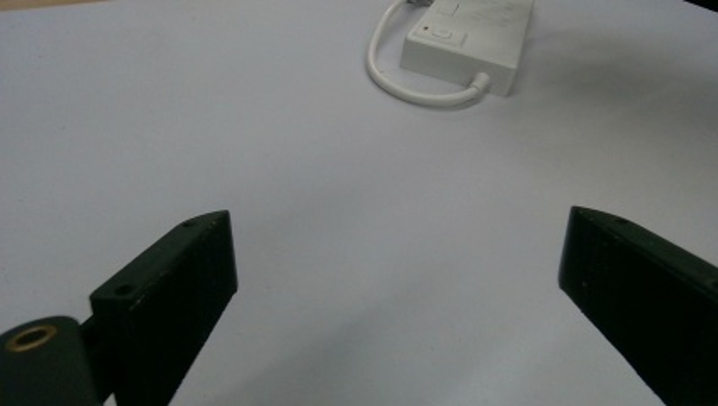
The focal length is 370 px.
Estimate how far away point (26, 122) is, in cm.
21.8
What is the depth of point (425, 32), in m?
0.283
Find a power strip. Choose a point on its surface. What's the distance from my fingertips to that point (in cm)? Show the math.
Where the fingertips would meet: pixel (390, 227), depth ≈ 11.4 cm
Power strip: pixel (468, 38), depth ≈ 28.7 cm
Forward = object depth - fingertip depth = 28.7 - 11.4 = 17.3 cm
Right of the fingertips ≈ 7.6 cm
Down from the fingertips ≈ -13.7 cm
Total distance = sqrt(forward^2 + right^2 + down^2) = sqrt(17.3^2 + 7.6^2 + (-13.7)^2) = 23.3 cm
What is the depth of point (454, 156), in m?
0.230
